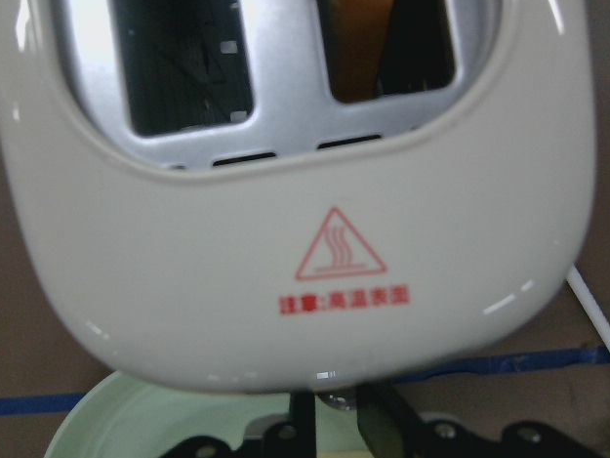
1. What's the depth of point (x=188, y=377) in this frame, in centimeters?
9
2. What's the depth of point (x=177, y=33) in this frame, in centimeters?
12
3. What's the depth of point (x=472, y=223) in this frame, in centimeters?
9
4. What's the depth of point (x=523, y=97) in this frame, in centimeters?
9
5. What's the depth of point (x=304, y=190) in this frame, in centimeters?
9
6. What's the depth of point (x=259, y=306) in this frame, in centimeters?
9
